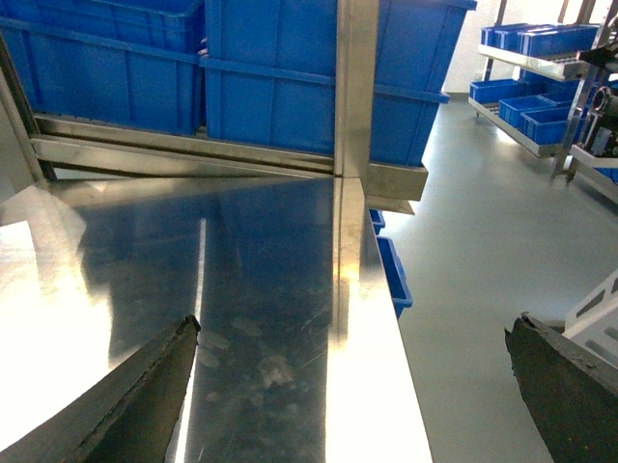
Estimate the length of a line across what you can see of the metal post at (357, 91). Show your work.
Real size ≈ 6.1 cm
Edge pixels: (336, 90), (372, 92)
Size in pixels = sqrt((372 - 336)^2 + (92 - 90)^2) = 36 px
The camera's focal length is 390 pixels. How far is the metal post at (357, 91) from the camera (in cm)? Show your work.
Distance from the camera = focal length * real size / size in pixels = 390 * 6.1 / 36 = 66.1 cm
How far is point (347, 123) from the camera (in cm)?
68.8
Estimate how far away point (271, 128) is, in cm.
77.9
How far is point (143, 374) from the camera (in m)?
0.079
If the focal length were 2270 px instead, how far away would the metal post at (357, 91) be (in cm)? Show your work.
Distance from the camera = focal length * real size / size in pixels = 2270 * 6.1 / 36 = 384.6 cm
